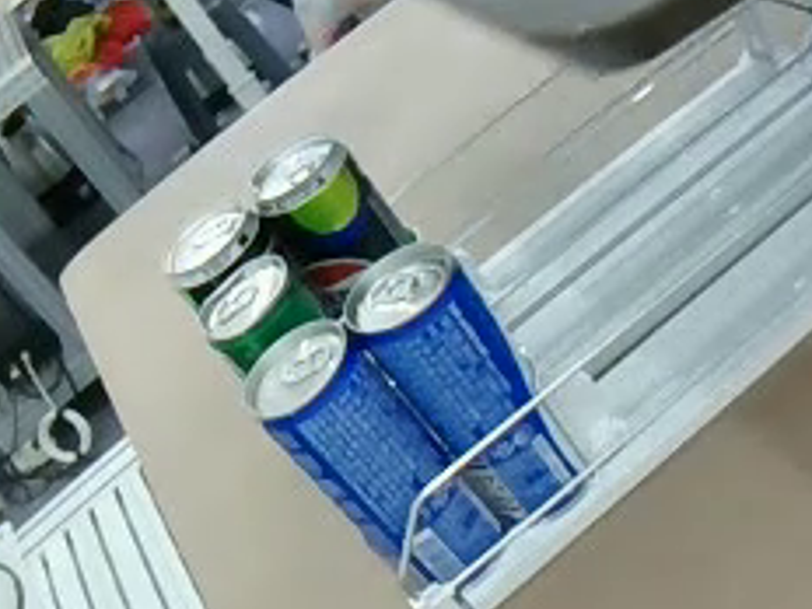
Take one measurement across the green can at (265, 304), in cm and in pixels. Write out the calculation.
Actual size ≈ 4.8 cm
Edge pixels: (211, 343), (299, 280)
Size in pixels = sqrt((299 - 211)^2 + (343 - 280)^2) = 108 px
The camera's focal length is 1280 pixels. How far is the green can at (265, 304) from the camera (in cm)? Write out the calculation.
Depth = focal length * actual size / size in pixels = 1280 * 4.8 / 108 = 56.9 cm
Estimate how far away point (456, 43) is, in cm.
99.9
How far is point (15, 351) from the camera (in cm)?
285.1
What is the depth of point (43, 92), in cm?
240.4
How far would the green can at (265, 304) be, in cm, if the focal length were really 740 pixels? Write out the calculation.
Depth = focal length * actual size / size in pixels = 740 * 4.8 / 108 = 32.9 cm
